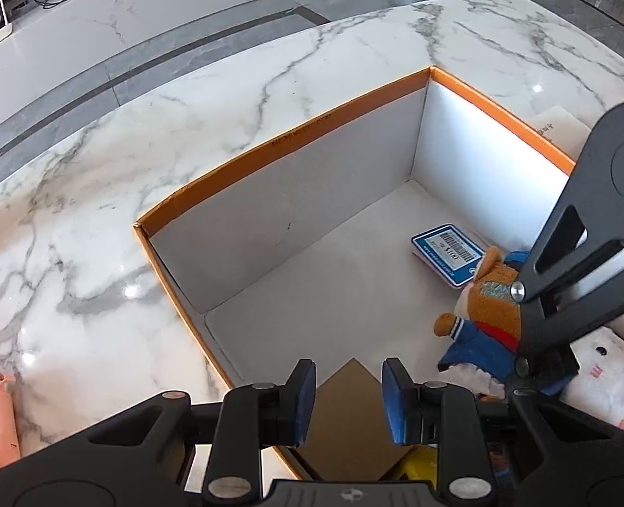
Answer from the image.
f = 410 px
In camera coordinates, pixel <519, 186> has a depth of 24 centimeters.
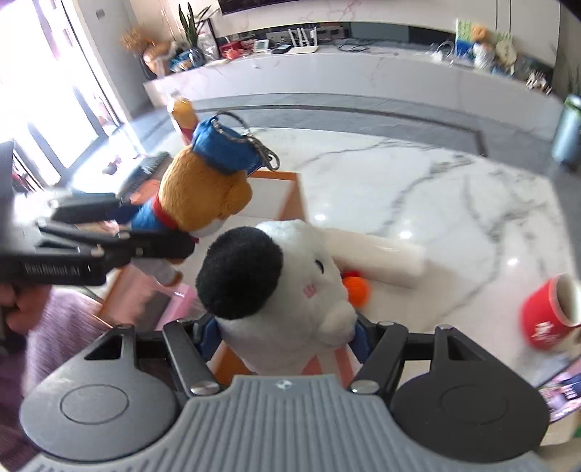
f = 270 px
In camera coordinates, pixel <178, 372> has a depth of 6 centimeters.
